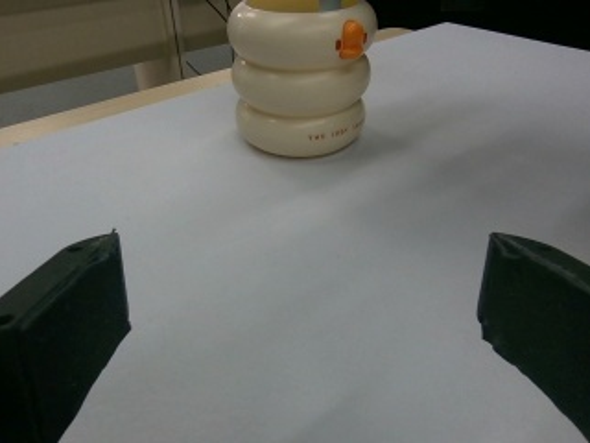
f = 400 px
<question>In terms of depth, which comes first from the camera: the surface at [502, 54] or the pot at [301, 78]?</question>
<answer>That's the pot at [301, 78].</answer>
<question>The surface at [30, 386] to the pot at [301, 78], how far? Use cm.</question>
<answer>Just about 24.5 centimeters.</answer>
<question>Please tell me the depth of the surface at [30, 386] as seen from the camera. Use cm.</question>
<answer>5.8 centimeters, roughly.</answer>
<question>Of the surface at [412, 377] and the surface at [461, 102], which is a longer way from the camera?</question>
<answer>The surface at [461, 102], it's more distant.</answer>
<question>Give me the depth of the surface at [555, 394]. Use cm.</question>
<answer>The camera is 7.8 centimeters from the surface at [555, 394].</answer>
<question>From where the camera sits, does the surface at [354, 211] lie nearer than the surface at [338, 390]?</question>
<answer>No</answer>
